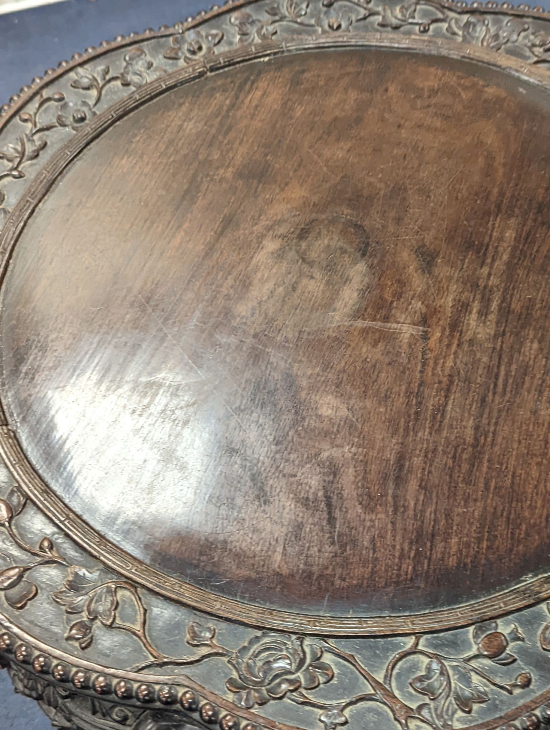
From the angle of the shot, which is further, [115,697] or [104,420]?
[104,420]

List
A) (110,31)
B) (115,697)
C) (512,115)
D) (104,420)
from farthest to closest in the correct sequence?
(110,31) > (512,115) > (104,420) > (115,697)

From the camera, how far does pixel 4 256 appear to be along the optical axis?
1128 millimetres

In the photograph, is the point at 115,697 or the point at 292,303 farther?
the point at 292,303

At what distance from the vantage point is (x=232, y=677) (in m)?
0.82

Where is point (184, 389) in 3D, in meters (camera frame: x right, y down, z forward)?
(-0.08, 0.02, 0.98)

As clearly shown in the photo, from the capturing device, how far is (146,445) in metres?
0.95

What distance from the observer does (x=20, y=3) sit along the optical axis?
2.31m

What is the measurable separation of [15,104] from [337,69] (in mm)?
381

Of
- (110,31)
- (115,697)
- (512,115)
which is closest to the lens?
(115,697)

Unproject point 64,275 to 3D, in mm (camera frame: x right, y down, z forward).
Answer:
(-215, -91, 1094)

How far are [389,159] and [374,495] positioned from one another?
0.42 metres

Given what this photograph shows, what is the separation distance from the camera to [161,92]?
1.27 metres

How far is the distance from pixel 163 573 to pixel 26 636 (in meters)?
0.12

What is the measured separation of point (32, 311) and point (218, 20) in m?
0.50

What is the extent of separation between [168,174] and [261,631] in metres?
0.54

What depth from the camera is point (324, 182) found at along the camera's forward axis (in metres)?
1.13

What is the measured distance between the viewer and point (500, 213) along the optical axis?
108cm

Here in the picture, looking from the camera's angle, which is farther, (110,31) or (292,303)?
(110,31)

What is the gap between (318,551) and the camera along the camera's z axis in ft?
2.86

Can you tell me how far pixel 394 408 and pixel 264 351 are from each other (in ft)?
0.46

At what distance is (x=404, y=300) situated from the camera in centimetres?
102

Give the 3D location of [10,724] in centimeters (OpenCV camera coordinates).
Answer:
(-33, 45, 130)
